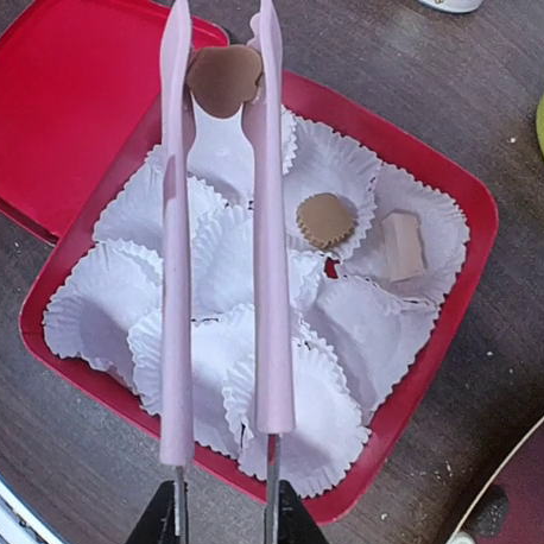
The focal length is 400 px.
**In the gripper's own coordinates, how far up or down is the red plate at (x=49, y=127) from its approach axis? Roughly is fine. Use a full sentence.**
From the hand camera's perspective, the red plate at (x=49, y=127) is offset from the gripper centerline by 86 mm up.

**How far into the scene is the red plate at (x=49, y=127), counting from the camera? Roughly is fine. Use a full sentence.**
From the lens, the red plate at (x=49, y=127) is about 251 mm away.

**Should you shift left or right to be lined up with the red plate at (x=49, y=127)? Use a full sentence.**
In this image, the red plate at (x=49, y=127) sits on the gripper's left.

